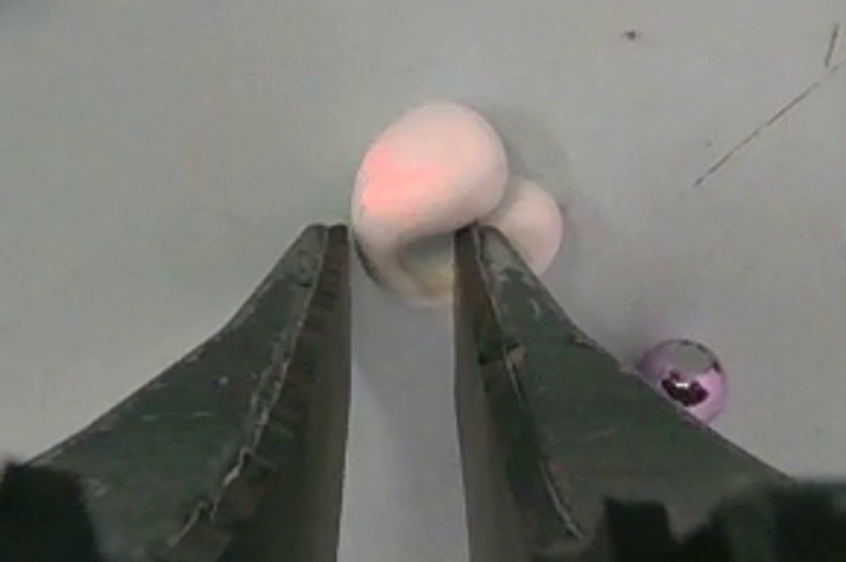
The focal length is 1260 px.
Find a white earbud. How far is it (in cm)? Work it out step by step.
Location: (440, 185)
Edge pixels: (376, 274), (508, 163)
Span in the image = √((508 - 376)² + (274 - 163)²) = 172 px
True span ≈ 2.1 cm
Depth = focal length · true span / span in the image = 1260 · 2.1 / 172 = 15.4 cm
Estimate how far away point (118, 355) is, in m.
0.144
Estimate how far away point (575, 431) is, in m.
0.085
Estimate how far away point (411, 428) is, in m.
0.166
